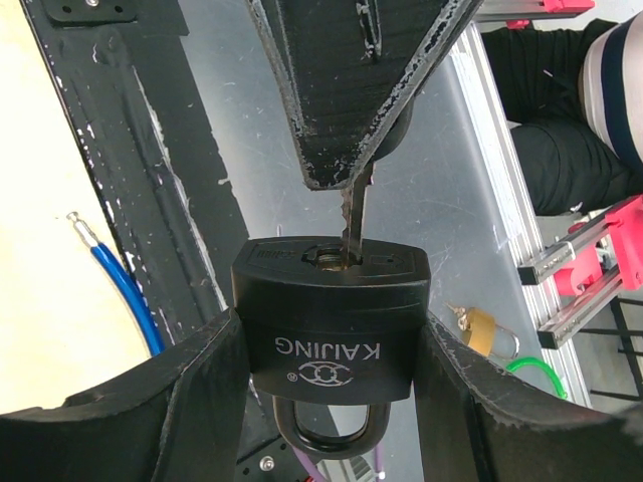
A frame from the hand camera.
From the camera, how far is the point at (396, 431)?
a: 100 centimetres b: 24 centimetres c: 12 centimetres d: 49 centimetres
d

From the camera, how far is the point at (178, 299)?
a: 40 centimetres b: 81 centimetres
a

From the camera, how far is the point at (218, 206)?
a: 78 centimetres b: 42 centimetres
b

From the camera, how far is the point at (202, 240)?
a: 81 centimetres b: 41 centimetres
b

